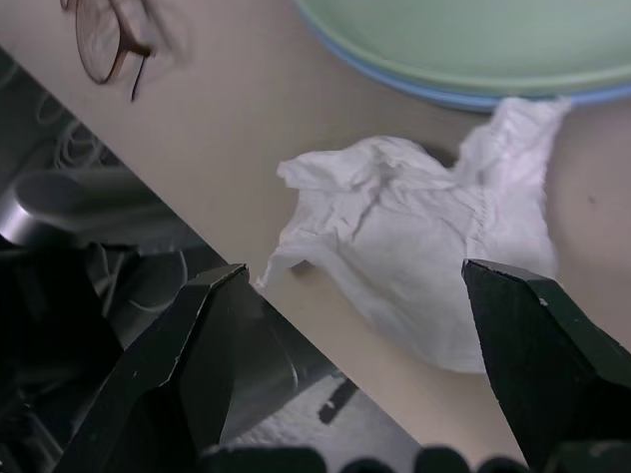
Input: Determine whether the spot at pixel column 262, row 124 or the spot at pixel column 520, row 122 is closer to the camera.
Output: The spot at pixel column 520, row 122
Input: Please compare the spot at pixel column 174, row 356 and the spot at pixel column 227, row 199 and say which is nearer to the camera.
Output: The spot at pixel column 174, row 356
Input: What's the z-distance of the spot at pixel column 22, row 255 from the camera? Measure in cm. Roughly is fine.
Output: ~41 cm
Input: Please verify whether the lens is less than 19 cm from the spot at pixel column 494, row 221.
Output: Yes
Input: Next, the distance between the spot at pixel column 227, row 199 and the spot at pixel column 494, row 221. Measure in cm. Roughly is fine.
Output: ~11 cm
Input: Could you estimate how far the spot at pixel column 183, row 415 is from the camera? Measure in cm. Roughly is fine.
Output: ~6 cm
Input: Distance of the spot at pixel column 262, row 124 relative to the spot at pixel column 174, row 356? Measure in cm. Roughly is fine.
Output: ~13 cm
